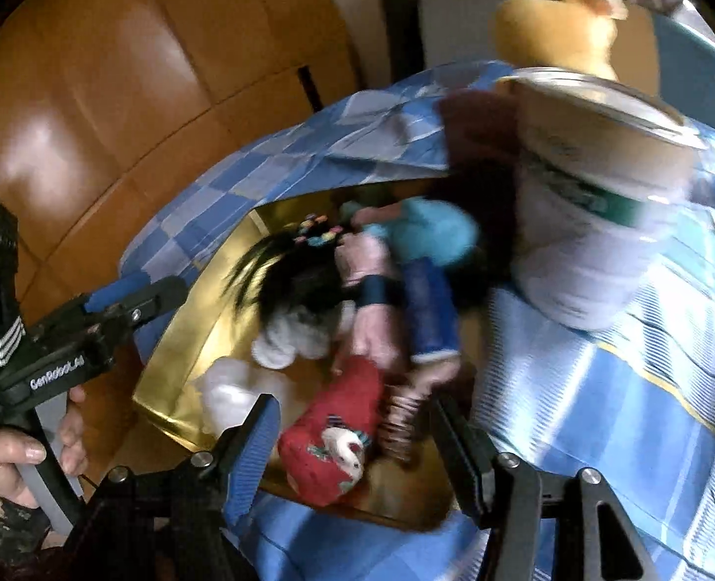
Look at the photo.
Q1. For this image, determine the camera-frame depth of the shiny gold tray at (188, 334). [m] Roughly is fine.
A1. Approximately 0.28 meters.

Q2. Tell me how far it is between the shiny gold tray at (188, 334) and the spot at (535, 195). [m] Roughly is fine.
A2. 0.33 meters

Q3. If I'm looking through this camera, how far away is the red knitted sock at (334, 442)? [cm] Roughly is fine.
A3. Close to 15 centimeters.

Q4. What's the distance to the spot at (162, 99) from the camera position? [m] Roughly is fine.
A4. I'd estimate 0.68 meters.

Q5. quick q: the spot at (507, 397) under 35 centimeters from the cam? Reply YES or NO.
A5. YES

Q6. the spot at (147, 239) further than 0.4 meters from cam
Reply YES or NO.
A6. YES

